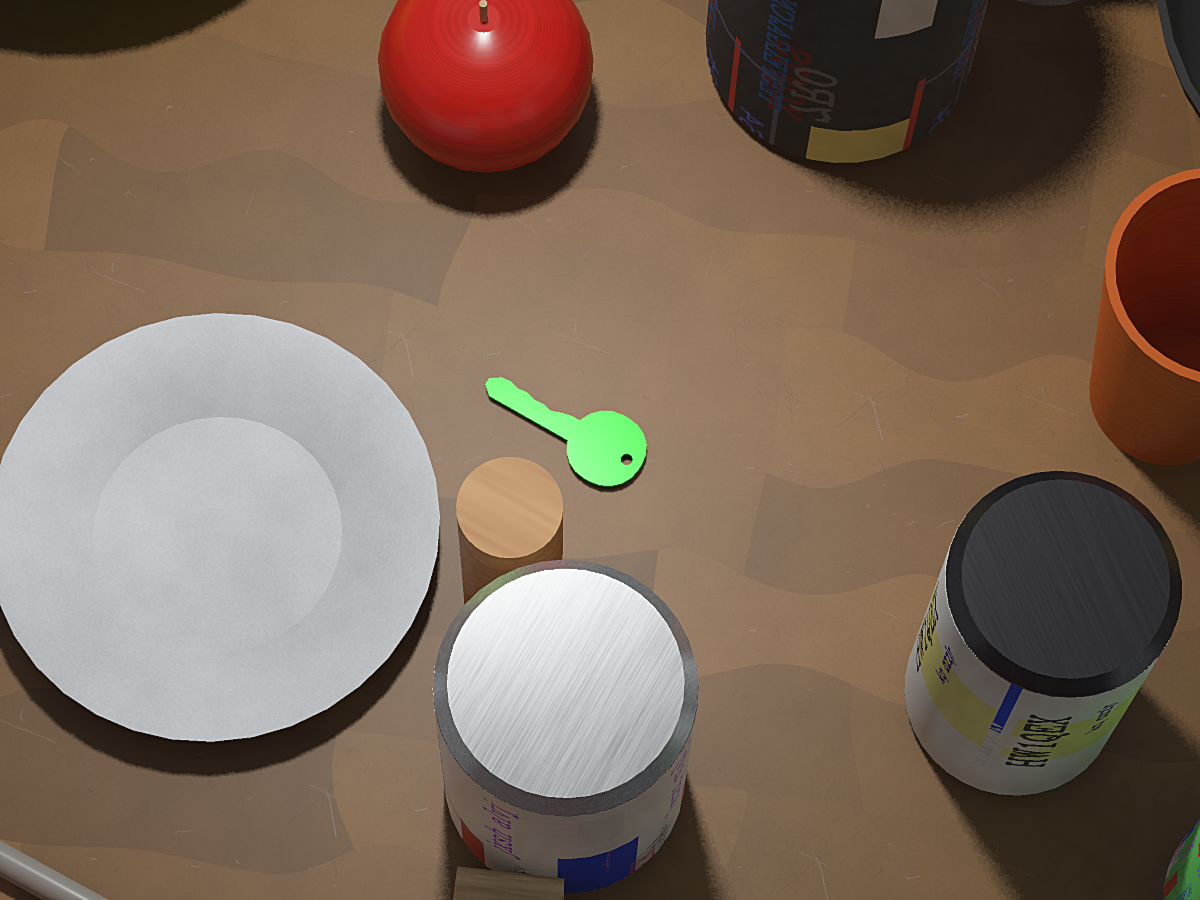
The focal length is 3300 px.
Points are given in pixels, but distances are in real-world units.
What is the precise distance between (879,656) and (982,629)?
0.126 m

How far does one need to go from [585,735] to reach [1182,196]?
0.820 feet

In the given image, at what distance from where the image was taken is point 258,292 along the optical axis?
1.072 meters

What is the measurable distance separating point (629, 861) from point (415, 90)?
252mm

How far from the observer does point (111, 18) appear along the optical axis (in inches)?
43.50

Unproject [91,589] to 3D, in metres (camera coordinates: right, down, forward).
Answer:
(-0.159, 0.044, 1.031)

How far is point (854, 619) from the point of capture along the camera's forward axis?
1037 millimetres

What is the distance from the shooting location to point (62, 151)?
3.570 feet

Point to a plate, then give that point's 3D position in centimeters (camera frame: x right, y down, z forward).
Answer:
[215,527], at (-12.1, 2.4, 104.0)

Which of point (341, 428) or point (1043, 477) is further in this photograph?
point (341, 428)

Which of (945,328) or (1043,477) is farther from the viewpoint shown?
(945,328)

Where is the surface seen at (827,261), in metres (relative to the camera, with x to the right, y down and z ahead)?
(0.074, -0.062, 1.078)

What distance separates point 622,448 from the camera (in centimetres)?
105.2

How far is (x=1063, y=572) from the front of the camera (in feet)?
3.002

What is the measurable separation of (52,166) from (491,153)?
0.494ft

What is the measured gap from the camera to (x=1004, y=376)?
106.6 cm

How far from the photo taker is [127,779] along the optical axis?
1.016 metres

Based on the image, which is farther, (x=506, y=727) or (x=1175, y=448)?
(x=1175, y=448)
